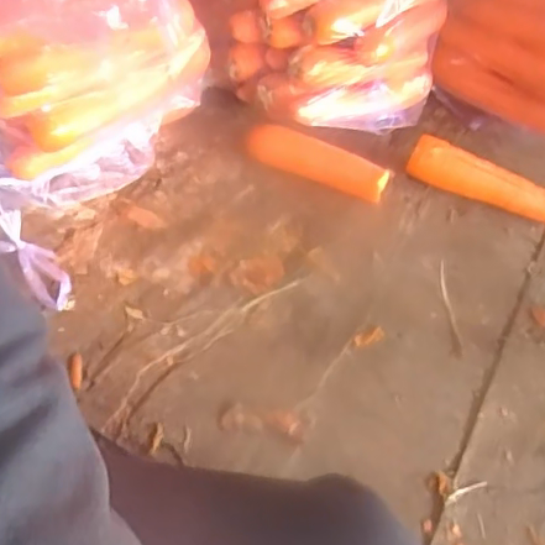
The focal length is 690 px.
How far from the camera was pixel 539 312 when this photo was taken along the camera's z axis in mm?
670

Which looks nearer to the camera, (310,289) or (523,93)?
(310,289)

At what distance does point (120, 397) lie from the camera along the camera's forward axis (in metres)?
0.57

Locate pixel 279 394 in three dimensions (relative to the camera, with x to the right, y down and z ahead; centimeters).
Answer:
(0.6, 9.9, 57.9)

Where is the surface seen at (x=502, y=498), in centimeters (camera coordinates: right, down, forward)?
(17.3, 16.9, 54.5)

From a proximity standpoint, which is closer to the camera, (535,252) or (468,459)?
(468,459)

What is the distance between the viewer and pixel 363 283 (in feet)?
2.21

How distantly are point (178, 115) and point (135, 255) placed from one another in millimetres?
212

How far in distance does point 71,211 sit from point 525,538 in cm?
49.4

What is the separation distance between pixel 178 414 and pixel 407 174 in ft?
1.25

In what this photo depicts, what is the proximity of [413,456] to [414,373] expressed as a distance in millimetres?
80

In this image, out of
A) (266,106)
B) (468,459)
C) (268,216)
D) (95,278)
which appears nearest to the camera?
(468,459)

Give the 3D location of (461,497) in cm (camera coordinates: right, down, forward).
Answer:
(14.2, 16.8, 54.3)

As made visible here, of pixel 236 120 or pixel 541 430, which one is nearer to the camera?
pixel 541 430

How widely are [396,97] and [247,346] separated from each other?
398mm

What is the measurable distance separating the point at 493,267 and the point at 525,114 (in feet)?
0.78

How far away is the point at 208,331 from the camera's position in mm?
621

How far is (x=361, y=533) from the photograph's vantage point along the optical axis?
0.41 m

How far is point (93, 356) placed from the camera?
0.59m

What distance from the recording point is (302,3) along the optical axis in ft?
2.37

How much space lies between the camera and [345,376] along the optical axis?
60.6cm

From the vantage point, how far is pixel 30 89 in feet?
1.96

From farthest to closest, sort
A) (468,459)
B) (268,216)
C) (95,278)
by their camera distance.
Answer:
1. (268,216)
2. (95,278)
3. (468,459)
